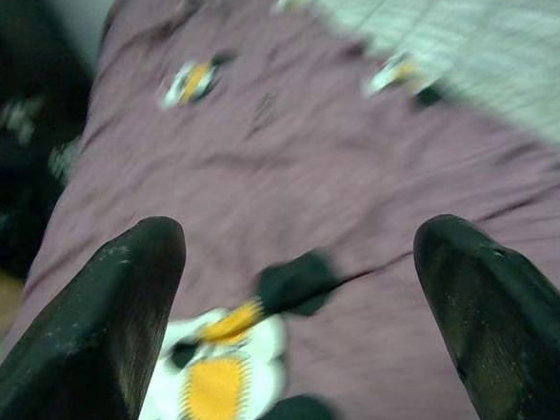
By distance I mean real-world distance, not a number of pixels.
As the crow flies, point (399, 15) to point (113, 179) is 44.7 centimeters.
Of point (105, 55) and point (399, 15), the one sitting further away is point (105, 55).
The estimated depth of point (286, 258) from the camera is 23.5 centimeters.
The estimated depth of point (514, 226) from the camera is 18.7 centimeters.
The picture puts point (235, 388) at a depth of 18.7 centimeters.
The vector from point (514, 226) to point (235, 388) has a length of 15.7 centimeters.
